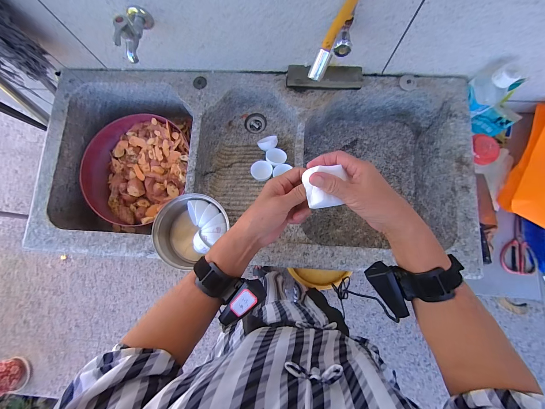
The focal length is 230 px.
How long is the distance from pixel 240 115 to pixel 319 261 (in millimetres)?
514

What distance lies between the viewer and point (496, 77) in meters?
0.582

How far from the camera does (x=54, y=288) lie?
4.558 feet

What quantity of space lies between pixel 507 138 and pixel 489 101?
262 mm

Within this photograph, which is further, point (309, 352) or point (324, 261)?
point (324, 261)

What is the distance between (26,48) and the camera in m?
0.539

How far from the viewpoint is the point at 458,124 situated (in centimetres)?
62.4

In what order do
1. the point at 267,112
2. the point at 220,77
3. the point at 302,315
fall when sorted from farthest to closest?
1. the point at 267,112
2. the point at 220,77
3. the point at 302,315

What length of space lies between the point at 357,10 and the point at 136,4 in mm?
469

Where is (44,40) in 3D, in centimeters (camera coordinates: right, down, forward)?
(-56.5, -40.7, 58.1)

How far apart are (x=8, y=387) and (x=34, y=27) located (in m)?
1.690

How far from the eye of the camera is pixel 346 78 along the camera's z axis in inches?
24.80

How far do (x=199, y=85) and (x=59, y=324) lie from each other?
1.568 metres

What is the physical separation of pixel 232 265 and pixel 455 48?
28.59 inches

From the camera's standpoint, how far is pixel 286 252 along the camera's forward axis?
1.933ft

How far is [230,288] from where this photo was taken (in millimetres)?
321

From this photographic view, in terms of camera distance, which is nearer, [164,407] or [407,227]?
[164,407]

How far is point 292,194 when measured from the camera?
31.6cm

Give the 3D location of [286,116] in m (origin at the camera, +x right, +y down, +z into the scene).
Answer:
(0.043, -0.277, 0.736)

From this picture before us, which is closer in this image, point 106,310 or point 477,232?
point 477,232

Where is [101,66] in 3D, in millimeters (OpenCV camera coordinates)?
(-513, -414, 703)

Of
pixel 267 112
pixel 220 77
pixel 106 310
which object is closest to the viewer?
pixel 220 77

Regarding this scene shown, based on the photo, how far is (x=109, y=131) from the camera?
2.511 ft
